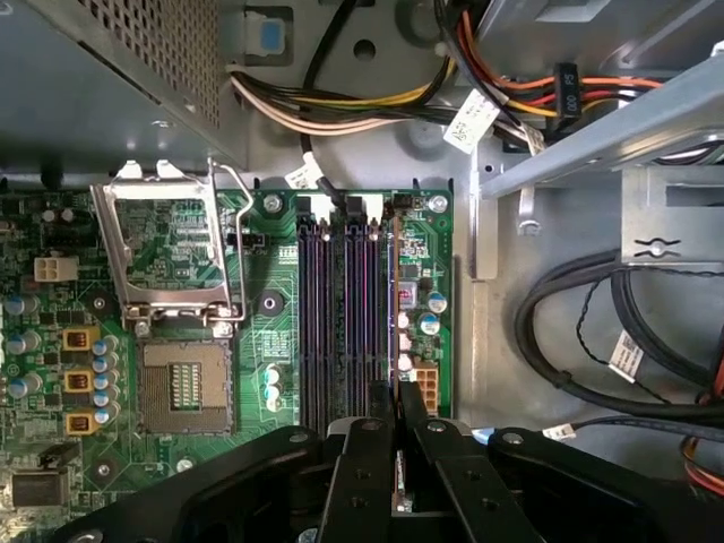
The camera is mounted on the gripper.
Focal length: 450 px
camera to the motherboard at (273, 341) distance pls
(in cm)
19.7
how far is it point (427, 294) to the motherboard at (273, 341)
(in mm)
70
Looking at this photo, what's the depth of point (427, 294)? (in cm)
19.4
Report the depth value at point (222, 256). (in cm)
17.8
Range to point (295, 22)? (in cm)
19.9
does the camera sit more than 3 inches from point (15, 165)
yes
